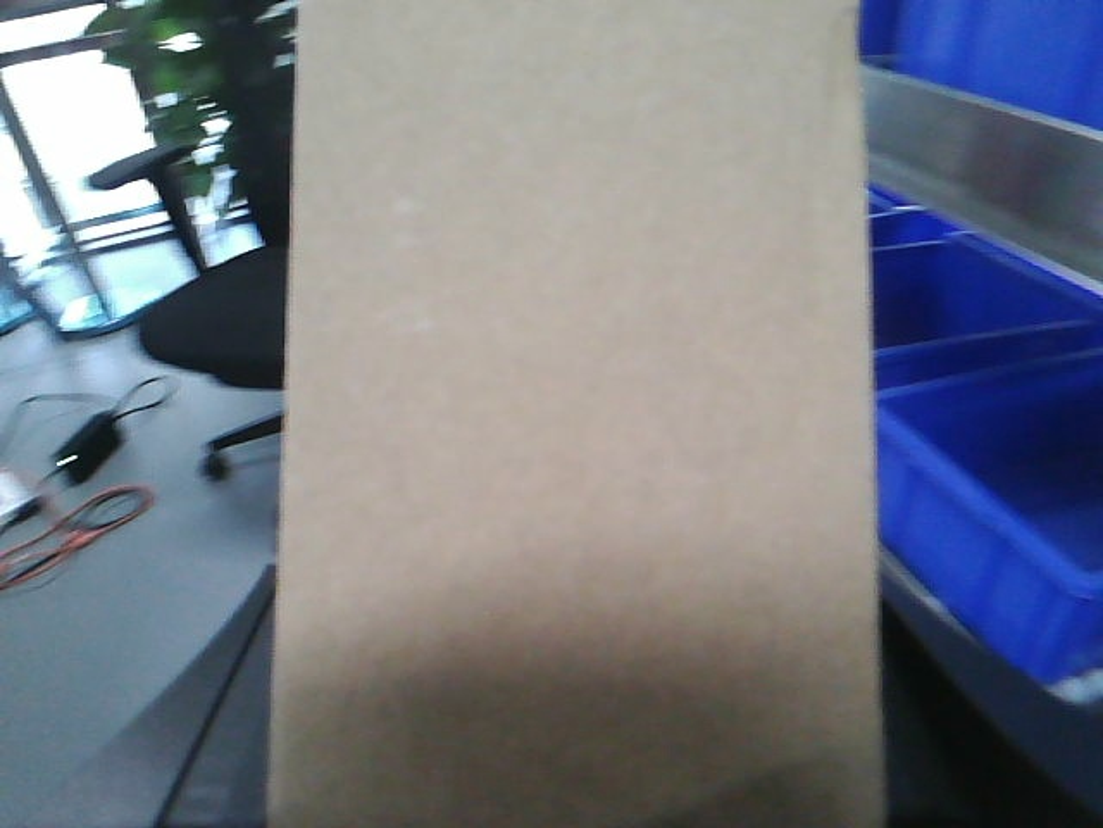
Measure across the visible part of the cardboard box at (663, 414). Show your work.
Physical size ≈ 5.1 cm
Endpoints: (286, 414), (872, 414)
Apparent size = 872 − 286 = 586 px
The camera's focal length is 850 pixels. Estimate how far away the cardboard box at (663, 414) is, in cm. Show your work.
Depth = focal length × physical size ÷ apparent size = 850 × 5.1 ÷ 586 = 7.4 cm
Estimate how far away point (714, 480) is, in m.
0.074
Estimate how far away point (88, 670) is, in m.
1.162
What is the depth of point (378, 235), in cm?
6.9
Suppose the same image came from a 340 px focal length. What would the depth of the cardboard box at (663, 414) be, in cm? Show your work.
Depth = focal length × physical size ÷ apparent size = 340 × 5.1 ÷ 586 = 3.0 cm
